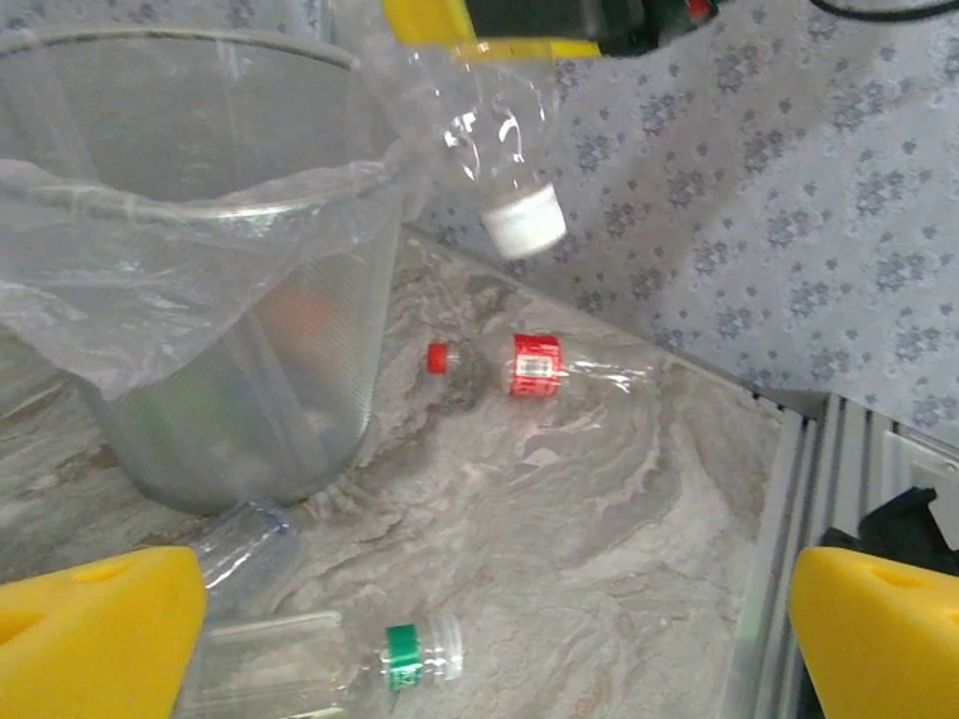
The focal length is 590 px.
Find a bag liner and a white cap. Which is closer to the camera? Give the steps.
Bag liner: pixel (90, 255), depth ~ 25.9 cm
White cap: pixel (525, 225), depth ~ 23.2 cm
Compare the depths: 23.2 < 25.9
Closer: white cap
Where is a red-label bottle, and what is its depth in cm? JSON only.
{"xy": [535, 366], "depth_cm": 56.0}
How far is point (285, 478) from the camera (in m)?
0.44
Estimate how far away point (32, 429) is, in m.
0.48
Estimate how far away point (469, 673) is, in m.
0.40
